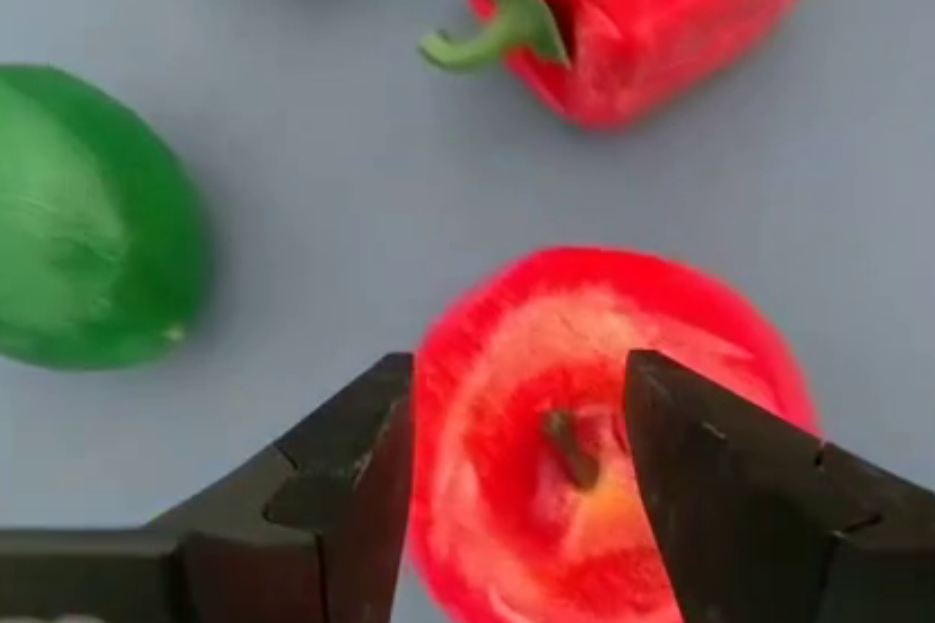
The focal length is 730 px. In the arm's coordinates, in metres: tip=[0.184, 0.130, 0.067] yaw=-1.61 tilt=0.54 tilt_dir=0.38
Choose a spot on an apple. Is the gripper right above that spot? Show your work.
Apple: at (595, 445)
Where the gripper would land: (530, 375)
Offset right in the image ≈ 0.010 m
Offset up in the image ≈ -0.012 m
Image right, in the arm's axes = (cos(yaw), sin(yaw)) = (cos(-1.61), sin(-1.61)) = (-0.039, -0.999)
Image up, in the arm's axes = (-sin(yaw), cos(yaw)) = (0.999, -0.039)
Move = offset right × image right + offset up × image up = 0.010 × (-0.039, -0.999) + (-0.012) × (0.999, -0.039) = (-0.012, -0.010) m
Goal = tip + move = (0.184, 0.130) + (-0.012, -0.010) = (0.172, 0.120) m
Distance to move = √((-0.012)² + (-0.010)²) = 0.016 m
Lined up (within 0.02 m)? 0.016 < 0.02, so yes
